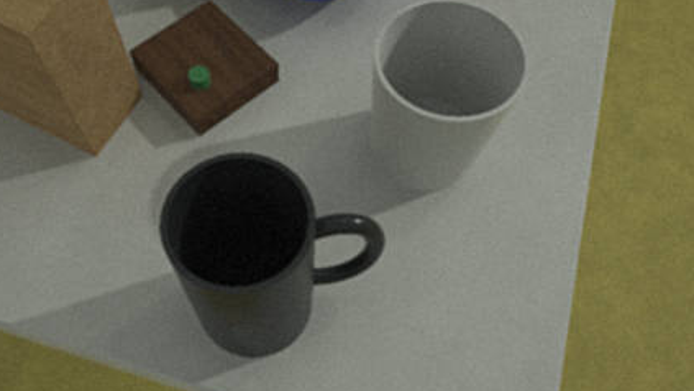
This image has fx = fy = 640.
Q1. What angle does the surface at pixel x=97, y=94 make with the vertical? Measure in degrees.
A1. 0°

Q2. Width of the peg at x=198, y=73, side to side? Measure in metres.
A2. 0.013 meters

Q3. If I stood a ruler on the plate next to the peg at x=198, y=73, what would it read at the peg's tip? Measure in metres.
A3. 0.008 meters

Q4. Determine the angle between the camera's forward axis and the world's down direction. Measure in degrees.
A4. 28°

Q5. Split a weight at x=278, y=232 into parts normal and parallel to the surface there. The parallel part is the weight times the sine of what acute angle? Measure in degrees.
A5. 90°

